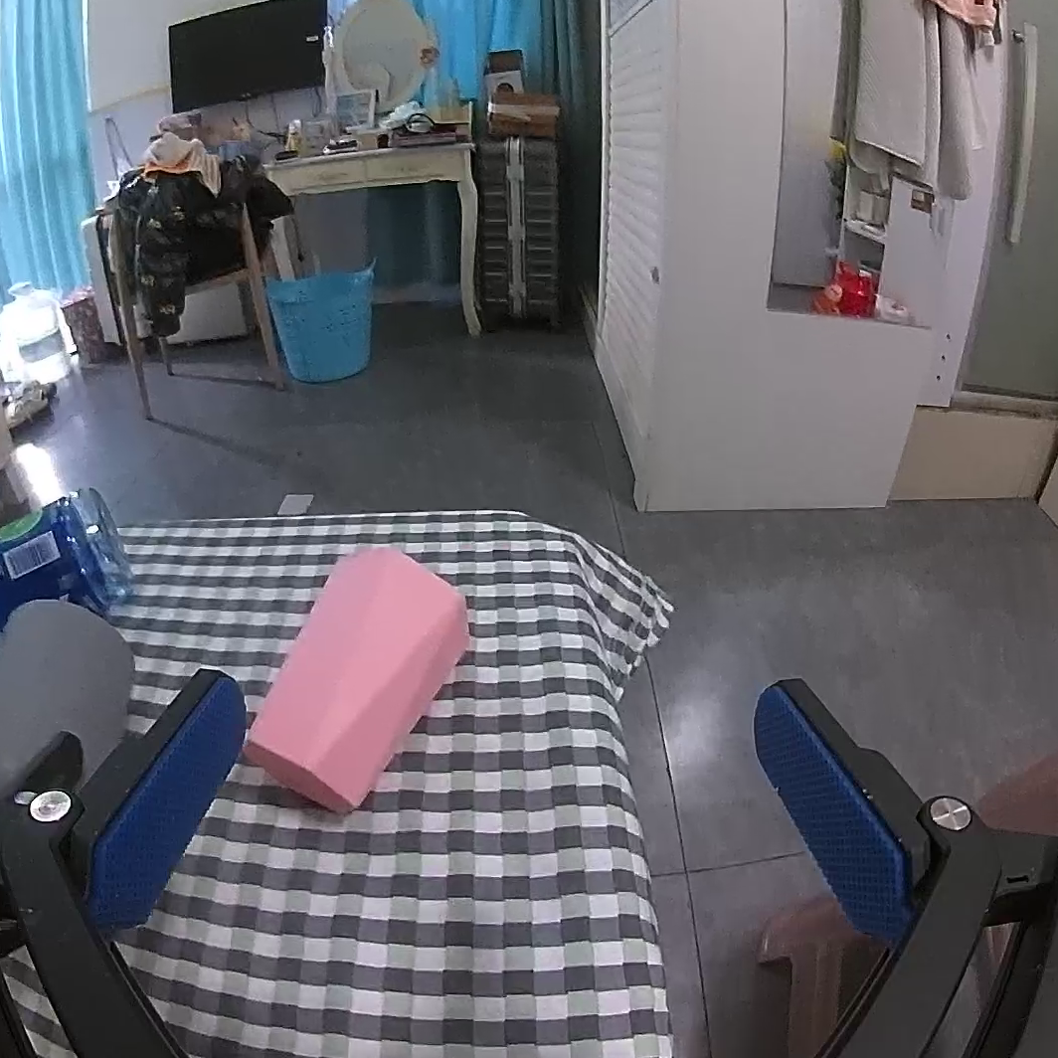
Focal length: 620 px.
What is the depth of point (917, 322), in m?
0.993
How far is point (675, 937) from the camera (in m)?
0.561
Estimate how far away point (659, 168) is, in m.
0.955
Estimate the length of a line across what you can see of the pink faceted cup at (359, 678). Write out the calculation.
Real size ~ 5.8 cm
Edges: (293, 642), (425, 714)
Size in the image = sqrt((425 - 293)**2 + (714 - 642)**2) = 150 px
